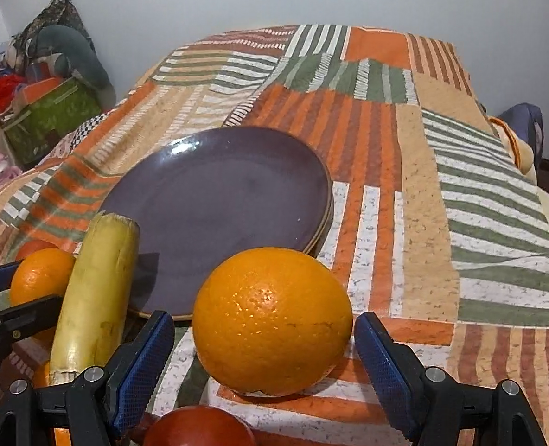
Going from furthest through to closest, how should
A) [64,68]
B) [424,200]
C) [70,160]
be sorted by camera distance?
[64,68], [70,160], [424,200]

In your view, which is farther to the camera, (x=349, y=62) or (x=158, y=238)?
(x=349, y=62)

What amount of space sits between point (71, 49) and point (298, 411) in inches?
65.98

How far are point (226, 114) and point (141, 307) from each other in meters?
0.25

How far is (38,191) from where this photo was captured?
24.5 cm

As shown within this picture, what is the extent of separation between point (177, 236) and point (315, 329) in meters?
0.14

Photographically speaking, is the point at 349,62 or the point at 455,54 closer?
the point at 349,62

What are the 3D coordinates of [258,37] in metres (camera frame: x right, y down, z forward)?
(-0.026, -0.350, 0.456)

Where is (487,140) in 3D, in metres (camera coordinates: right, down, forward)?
(0.270, -0.110, 0.278)

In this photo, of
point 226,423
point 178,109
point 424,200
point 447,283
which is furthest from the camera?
point 178,109

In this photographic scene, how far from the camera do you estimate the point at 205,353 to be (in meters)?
0.10

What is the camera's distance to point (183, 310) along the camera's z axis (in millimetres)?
147

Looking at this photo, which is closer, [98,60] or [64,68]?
[64,68]

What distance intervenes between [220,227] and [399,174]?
148 millimetres

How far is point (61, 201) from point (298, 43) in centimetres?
45.3

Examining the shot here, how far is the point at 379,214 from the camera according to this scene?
18.9 cm

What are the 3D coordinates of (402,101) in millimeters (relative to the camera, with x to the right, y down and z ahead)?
(164, -158, 319)

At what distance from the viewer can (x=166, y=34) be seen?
1.08 metres

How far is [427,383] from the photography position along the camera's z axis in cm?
6.3

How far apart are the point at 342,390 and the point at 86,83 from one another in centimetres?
168.4

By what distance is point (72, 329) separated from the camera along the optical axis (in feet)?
0.34

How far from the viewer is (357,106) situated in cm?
31.7

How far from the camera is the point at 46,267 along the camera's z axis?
0.13 m
